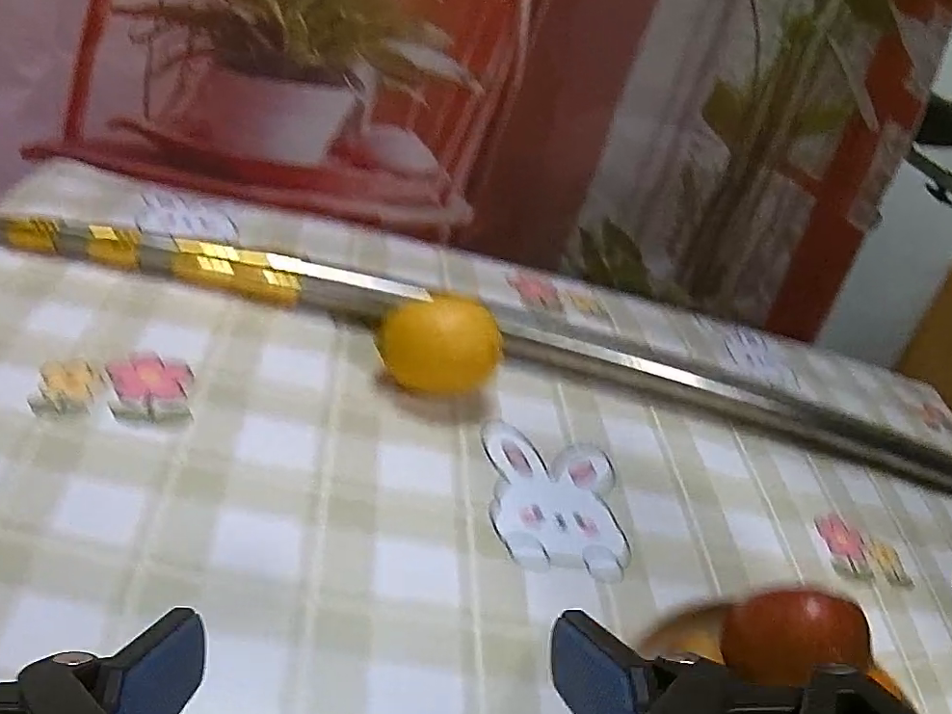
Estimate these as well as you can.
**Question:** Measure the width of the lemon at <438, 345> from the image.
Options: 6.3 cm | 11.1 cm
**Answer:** 6.3 cm

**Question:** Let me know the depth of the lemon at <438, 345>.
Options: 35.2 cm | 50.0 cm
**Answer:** 35.2 cm

